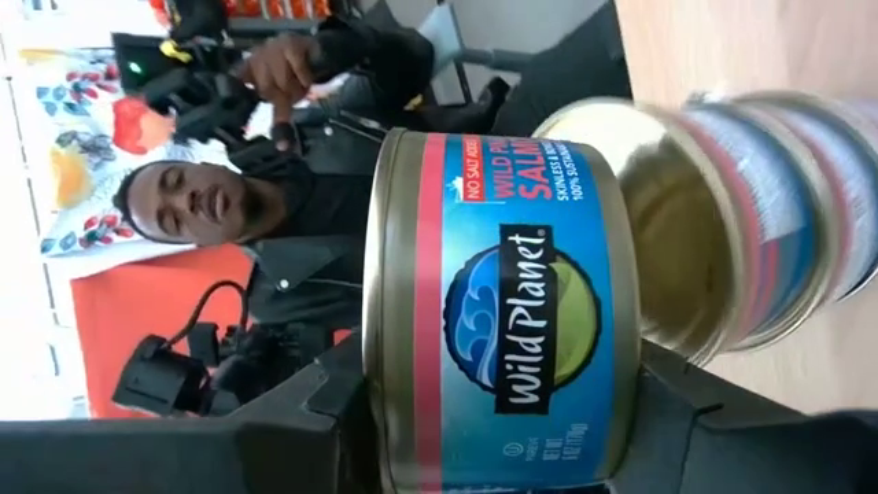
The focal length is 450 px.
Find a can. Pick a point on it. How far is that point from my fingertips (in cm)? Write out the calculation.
Where the fingertips would meet: at (488, 325), depth: about 10.9 cm
Can: at (501, 342), depth: about 6.8 cm
Forward = object depth - fingertip depth = 6.8 - 10.9 = -4.1 cm
Right of the fingertips: about -0.2 cm
Down from the fingertips: about -0.4 cm
Distance = sqrt(forward^2 + right^2 + down^2) = sqrt((-4.1)^2 + (-0.2)^2 + (-0.4)^2) = 4.1 cm
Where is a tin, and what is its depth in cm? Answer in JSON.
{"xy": [782, 190], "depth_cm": 10.6}
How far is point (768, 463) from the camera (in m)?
0.05
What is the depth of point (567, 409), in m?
0.07
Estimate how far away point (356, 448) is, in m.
0.07
